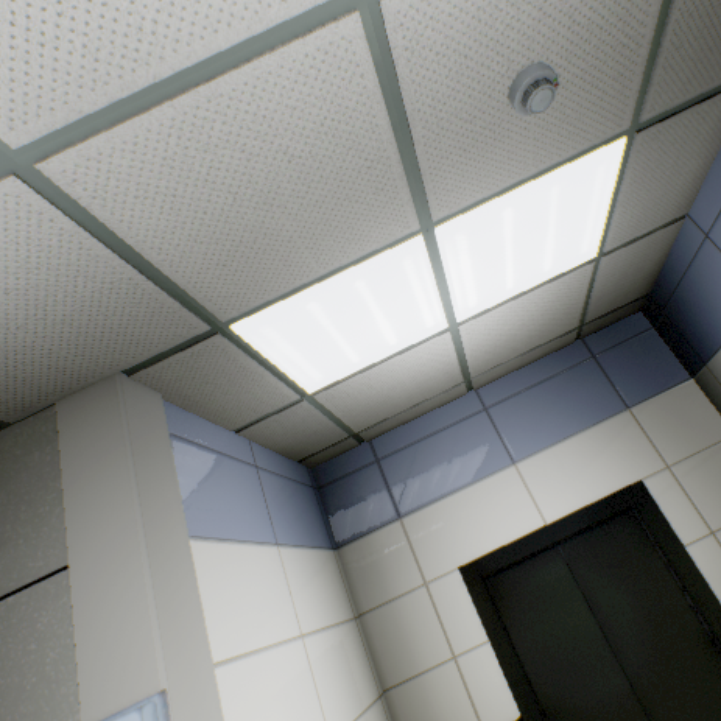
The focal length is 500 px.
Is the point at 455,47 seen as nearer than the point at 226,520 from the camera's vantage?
Yes

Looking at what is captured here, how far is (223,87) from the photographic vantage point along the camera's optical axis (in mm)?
1344

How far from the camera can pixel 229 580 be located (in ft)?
7.92

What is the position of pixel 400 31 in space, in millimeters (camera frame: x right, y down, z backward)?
(117, -924, -1353)

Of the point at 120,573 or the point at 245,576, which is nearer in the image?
the point at 120,573

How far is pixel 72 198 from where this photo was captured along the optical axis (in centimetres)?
150

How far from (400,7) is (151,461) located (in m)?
1.91

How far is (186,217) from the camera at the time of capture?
167 centimetres

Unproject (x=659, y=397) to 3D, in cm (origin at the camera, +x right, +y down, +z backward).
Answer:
(236, 29, -371)

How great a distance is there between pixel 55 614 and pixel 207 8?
6.71 feet

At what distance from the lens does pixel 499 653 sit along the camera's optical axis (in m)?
3.42

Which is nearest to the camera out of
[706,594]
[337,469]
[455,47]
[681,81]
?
[455,47]

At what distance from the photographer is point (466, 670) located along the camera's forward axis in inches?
137

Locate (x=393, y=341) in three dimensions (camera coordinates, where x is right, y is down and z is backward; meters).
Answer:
(0.20, -0.11, -2.91)

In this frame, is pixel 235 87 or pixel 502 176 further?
pixel 502 176

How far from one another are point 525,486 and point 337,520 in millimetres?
1521

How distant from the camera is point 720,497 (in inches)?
132

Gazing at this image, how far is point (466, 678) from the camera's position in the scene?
136 inches

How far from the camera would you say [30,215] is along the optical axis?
1.50 metres

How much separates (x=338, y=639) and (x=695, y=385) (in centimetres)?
319

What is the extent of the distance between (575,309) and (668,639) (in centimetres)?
233

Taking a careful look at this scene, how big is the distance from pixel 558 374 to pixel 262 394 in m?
2.46

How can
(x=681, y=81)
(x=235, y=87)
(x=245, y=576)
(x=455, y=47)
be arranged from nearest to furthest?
(x=235, y=87), (x=455, y=47), (x=681, y=81), (x=245, y=576)
